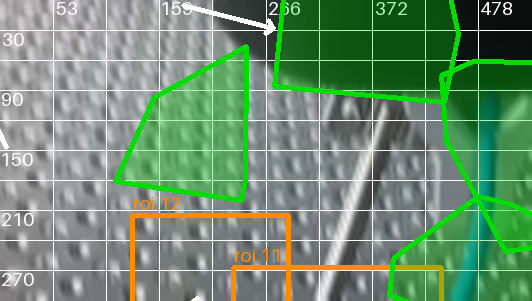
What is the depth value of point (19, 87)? about 42.6 centimetres
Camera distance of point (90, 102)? about 43.2 centimetres
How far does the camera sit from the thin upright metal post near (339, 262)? about 25.4 centimetres
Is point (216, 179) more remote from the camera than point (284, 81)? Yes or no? no
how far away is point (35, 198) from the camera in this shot about 35.9 centimetres
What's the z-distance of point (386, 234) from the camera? about 38.3 centimetres
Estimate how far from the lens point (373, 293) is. about 34.8 centimetres
